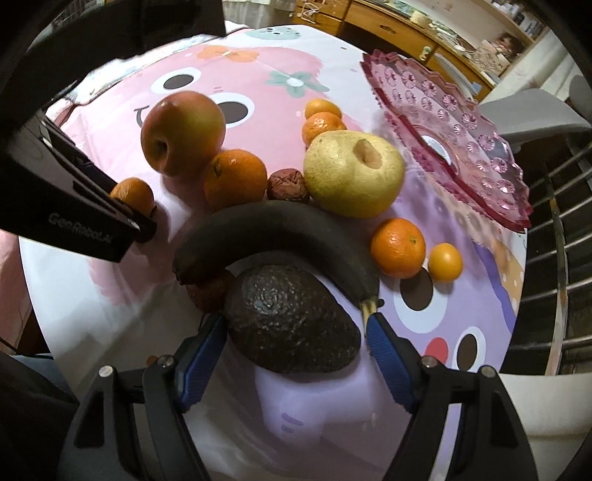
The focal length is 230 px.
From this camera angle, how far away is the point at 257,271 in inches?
4.36

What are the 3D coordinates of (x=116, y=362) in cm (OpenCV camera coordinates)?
(-13.2, 7.9, 11.3)

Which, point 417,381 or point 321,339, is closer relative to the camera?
point 417,381

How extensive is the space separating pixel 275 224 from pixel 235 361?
9.1 centimetres

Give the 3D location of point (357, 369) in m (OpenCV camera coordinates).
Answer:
(0.044, 0.083, 0.145)

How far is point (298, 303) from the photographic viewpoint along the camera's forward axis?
0.102 m

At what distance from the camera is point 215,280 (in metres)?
0.117

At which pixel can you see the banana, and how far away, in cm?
(273, 229), 12.7 cm

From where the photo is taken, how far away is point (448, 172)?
0.431 feet

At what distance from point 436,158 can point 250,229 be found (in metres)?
0.139

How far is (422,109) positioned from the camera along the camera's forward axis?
244 millimetres

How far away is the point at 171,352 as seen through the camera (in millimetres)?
125

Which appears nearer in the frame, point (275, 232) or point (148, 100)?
point (275, 232)

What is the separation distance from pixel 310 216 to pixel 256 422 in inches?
5.64

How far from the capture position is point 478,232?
0.214 metres

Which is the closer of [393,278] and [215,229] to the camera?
[215,229]

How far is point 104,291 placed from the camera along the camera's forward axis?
0.408 feet

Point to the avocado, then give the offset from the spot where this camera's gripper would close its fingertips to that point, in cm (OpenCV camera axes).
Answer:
(292, 322), offset (-0.3, -0.6, -3.0)

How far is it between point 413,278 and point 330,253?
0.090 meters
